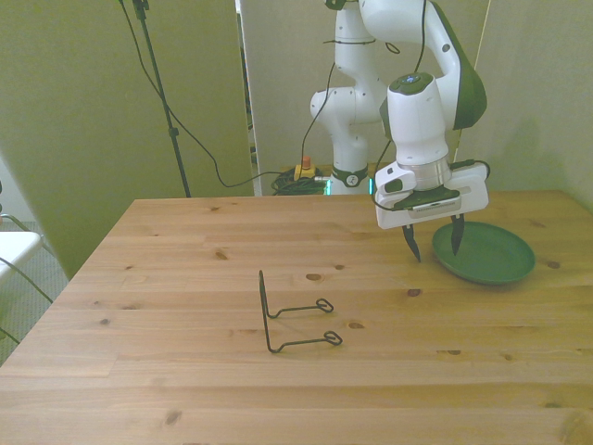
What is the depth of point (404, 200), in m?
0.661
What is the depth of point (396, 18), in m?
0.683
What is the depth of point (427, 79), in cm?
55.6
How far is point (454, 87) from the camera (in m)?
0.618
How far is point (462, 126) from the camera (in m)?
0.649
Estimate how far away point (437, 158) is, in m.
0.591
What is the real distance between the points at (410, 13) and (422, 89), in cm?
22.4
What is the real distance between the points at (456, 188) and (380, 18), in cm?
35.6
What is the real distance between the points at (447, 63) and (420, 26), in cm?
9.1
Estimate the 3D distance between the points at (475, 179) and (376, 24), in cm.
35.6
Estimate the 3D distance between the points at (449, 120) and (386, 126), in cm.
10.9
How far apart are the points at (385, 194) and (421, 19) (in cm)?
33.4
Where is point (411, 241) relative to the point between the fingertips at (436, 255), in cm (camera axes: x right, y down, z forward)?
-5.8, -2.9, -2.4
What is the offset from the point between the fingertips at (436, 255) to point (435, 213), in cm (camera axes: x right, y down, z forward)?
-2.9, -8.2, -6.7
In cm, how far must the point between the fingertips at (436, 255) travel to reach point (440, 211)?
11.2
